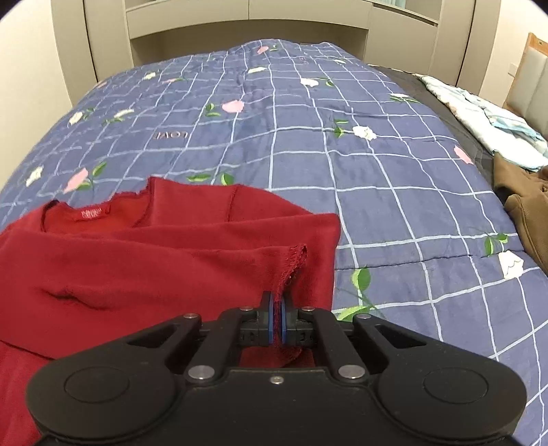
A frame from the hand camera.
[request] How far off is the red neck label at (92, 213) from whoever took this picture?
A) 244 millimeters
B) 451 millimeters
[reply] A)
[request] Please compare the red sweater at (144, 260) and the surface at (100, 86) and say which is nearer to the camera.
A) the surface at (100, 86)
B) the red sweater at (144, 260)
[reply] B)
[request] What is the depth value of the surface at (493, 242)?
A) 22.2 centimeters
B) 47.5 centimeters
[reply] A)
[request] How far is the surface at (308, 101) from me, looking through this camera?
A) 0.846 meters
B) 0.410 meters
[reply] B)
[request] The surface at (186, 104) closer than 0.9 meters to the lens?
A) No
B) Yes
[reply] B)
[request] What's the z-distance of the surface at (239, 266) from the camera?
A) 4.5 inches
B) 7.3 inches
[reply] B)
